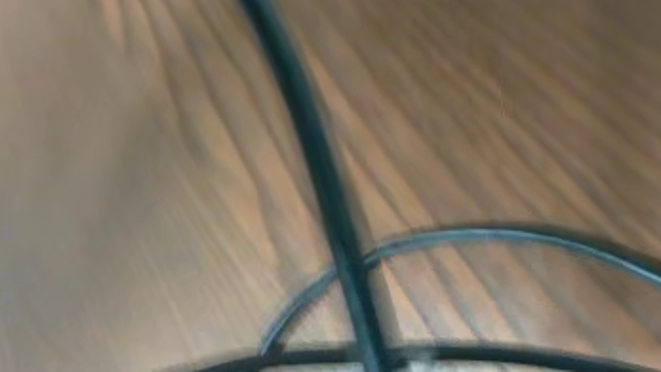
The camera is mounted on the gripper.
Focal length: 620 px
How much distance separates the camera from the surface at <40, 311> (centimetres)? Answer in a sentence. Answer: The distance between the lens and the surface at <40, 311> is 28.9 cm.
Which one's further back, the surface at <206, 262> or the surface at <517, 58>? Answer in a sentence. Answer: As for the surface at <206, 262> and the surface at <517, 58>, the farther away is the surface at <206, 262>.
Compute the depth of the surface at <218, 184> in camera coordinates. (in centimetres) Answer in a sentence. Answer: The surface at <218, 184> sits 25.1 cm from the camera.
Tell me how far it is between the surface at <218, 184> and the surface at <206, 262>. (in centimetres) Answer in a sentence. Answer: The direct distance between the surface at <218, 184> and the surface at <206, 262> works out to 3.2 cm.
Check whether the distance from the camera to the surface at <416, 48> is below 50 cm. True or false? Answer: True.
